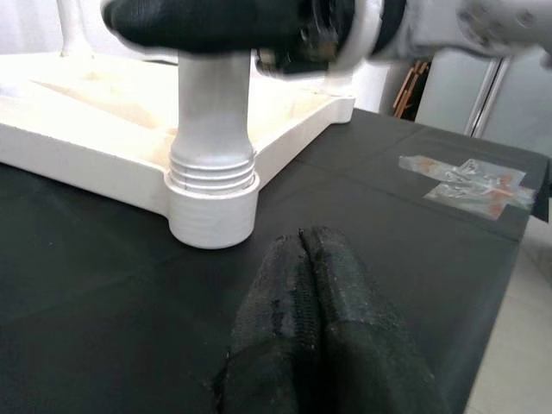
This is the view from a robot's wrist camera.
1. More than 10 centimeters between the camera and the socket at (211, 207)? (Y/N)
Y
2. How much distance separates the camera from the point at (134, 235)?
It's roughly 25.0 centimeters from the lens.
3. distance the socket at (211, 207) and the point at (179, 262)
Somewhere around 4.2 centimeters.
4. So how far away from us is the point at (128, 313) in this picture?
The depth is 19.1 centimeters.
5. How much larger is the depth of the point at (514, 32) than that of the point at (343, 246)?
Something like 10.1 centimeters.
6. Estimate the true distance between the point at (134, 235) and the point at (346, 91).
40.0 centimeters
7. In terms of depth, which comes first from the camera: the point at (346, 91) or the point at (481, 299)?
The point at (481, 299) is closer.
8. Estimate depth: the point at (179, 262).
22.9 centimeters.
